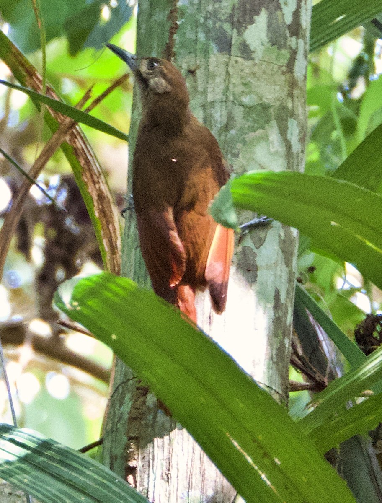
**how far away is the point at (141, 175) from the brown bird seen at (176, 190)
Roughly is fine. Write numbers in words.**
thirty-two millimetres

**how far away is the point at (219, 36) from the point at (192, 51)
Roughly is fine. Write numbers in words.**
twenty-three millimetres

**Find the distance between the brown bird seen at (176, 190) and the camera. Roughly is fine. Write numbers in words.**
six hundred fifty-three millimetres

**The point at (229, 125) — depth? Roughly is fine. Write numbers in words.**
six hundred sixty-nine millimetres

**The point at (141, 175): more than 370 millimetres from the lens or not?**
yes

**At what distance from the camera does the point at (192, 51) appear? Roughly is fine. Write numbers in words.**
six hundred eighty-four millimetres

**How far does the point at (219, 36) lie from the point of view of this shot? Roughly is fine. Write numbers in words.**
six hundred eighty-four millimetres

